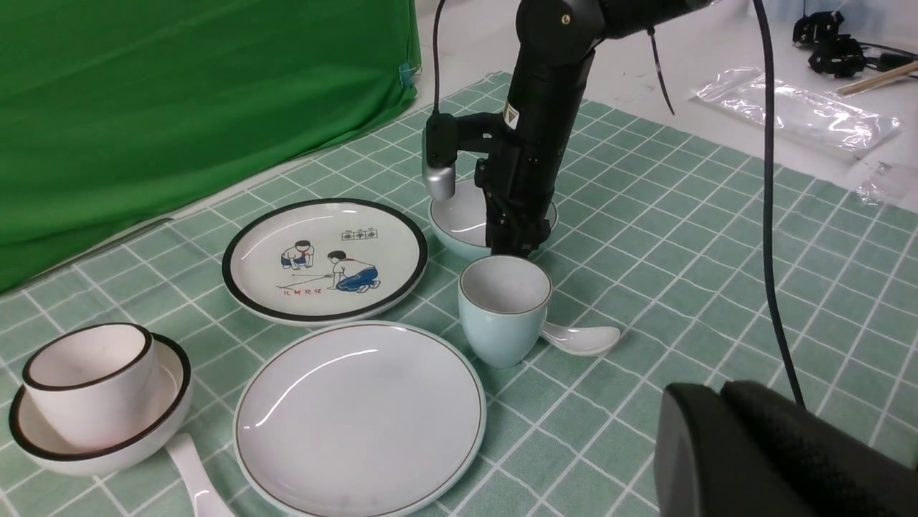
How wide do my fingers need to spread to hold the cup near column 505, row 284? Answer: 6.7 centimeters
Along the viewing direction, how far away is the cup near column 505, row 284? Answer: 53.5 centimeters
